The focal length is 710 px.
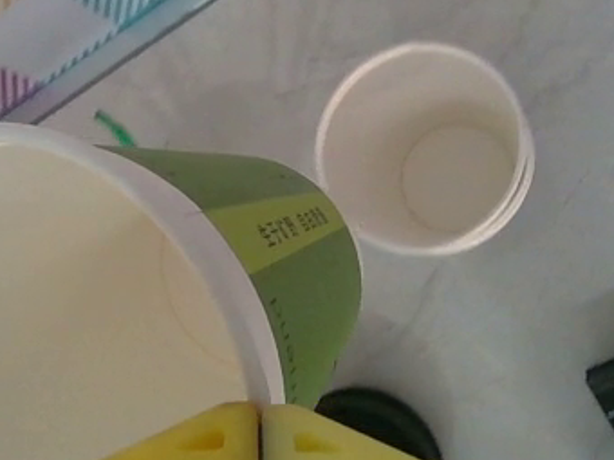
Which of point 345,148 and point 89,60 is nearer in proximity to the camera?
point 345,148

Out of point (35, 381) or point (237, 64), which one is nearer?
point (35, 381)

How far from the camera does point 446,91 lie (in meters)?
0.341

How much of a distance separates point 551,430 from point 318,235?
0.313m

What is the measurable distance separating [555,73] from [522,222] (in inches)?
3.54

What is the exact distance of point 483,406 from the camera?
1.384ft

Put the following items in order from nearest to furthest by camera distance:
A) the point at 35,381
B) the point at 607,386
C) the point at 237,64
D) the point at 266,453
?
the point at 266,453, the point at 35,381, the point at 607,386, the point at 237,64

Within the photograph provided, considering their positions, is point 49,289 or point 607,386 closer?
point 49,289

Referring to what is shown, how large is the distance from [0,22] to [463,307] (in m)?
0.372

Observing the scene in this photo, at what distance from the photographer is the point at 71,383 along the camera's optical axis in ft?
0.534

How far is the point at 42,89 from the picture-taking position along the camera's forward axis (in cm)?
57.4

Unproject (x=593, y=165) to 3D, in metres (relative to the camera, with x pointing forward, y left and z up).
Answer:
(0.410, -0.160, 0.037)

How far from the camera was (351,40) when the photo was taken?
0.467 meters

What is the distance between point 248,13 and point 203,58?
4.6 centimetres

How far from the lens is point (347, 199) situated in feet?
1.039

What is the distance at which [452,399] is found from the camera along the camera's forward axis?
0.428m

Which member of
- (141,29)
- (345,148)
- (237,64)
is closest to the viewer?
(345,148)

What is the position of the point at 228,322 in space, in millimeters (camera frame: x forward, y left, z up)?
(93, 10, -12)

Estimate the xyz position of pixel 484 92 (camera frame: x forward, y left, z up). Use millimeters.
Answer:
(311, -77, 60)

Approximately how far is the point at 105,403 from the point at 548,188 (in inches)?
12.54

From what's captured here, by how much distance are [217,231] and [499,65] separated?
0.368m

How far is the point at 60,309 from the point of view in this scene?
0.537 ft

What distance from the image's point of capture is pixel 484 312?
0.425 metres
